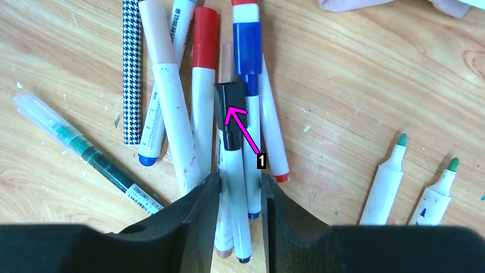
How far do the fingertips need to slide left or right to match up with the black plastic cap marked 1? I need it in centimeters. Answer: 0.3 cm to the left
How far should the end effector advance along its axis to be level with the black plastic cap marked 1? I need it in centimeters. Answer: 1.2 cm
